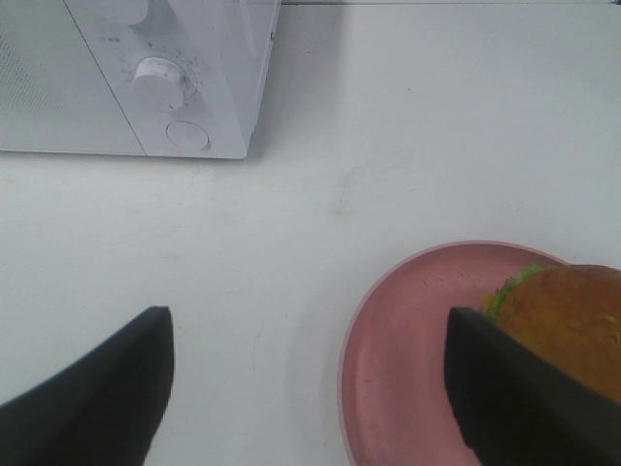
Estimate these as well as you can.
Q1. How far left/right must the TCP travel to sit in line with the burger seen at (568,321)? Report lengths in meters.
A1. right by 0.135 m

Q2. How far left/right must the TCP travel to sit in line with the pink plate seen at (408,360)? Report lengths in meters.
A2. right by 0.072 m

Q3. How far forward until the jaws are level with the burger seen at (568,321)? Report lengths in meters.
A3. 0.112 m

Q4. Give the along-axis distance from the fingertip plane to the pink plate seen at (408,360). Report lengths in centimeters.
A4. 17.8 cm

